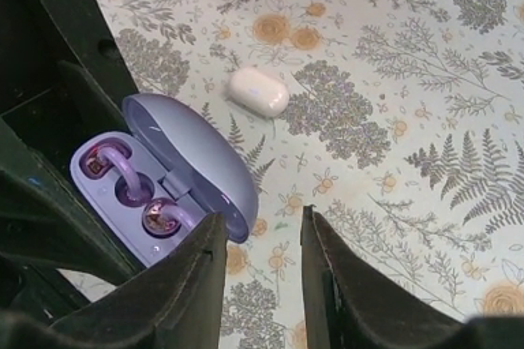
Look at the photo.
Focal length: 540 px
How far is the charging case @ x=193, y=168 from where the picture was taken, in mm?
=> approx. 169 mm
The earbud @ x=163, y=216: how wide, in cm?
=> approx. 1.4 cm
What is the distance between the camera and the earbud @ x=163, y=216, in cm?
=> approx. 17.7 cm
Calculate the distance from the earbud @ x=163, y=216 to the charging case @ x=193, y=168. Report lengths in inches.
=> approx. 0.8 in
